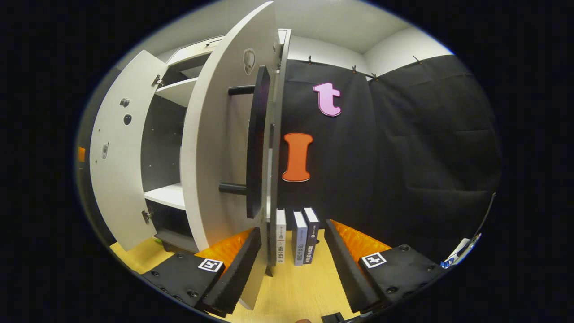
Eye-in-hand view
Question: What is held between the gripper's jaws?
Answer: The jaws look open, with nothing clearly held between them.

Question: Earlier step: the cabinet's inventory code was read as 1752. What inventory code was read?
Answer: The inventory code was read as 1752.

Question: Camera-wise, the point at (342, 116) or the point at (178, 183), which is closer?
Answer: point at (178, 183)

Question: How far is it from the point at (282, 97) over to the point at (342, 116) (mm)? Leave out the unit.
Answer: 625

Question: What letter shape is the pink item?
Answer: A lowercase t

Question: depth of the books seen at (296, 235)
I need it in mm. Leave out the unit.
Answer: 451

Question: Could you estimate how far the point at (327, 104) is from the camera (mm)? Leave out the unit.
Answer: 778

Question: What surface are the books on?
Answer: The books are standing on a light wooden surface.

